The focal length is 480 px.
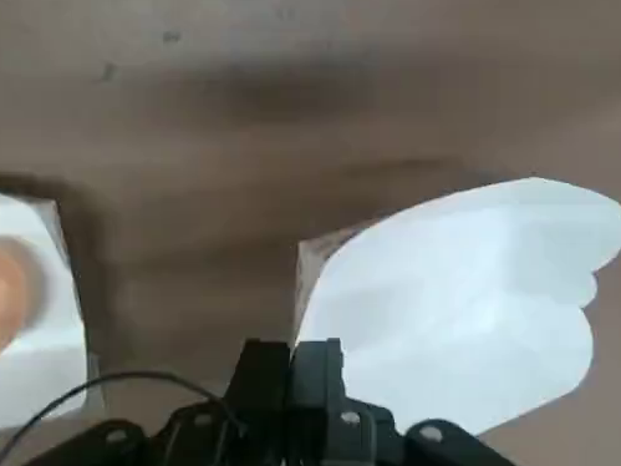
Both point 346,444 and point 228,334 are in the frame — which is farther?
point 228,334

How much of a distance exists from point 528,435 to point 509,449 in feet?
0.06

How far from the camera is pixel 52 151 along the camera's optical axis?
0.23 meters

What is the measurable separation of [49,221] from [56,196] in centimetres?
3.6

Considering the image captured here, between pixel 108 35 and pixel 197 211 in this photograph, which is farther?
pixel 197 211

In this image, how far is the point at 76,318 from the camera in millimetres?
252

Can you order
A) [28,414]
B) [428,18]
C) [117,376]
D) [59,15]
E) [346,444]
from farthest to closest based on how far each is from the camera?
[117,376]
[28,414]
[428,18]
[59,15]
[346,444]

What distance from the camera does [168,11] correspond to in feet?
0.71

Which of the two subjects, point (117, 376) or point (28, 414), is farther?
point (117, 376)

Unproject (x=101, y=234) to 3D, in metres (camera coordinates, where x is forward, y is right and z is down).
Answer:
(0.251, -0.108, 0.001)

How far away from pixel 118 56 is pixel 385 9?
5.02 inches

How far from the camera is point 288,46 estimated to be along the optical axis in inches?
8.98

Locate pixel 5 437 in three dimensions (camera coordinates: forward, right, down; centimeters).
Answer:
(29.2, -18.0, 12.1)

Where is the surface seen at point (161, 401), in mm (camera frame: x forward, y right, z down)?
(297, -90, 102)

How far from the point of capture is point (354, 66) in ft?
0.77

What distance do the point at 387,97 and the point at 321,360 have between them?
15.6 centimetres

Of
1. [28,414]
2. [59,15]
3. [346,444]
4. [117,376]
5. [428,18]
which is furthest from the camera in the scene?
[117,376]

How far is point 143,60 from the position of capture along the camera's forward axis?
0.728 ft

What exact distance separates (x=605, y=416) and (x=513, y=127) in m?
0.25

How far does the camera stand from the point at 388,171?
0.26 m

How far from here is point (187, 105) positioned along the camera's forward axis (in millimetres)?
233

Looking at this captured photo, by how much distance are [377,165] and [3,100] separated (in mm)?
183

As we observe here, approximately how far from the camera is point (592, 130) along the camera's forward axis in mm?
267
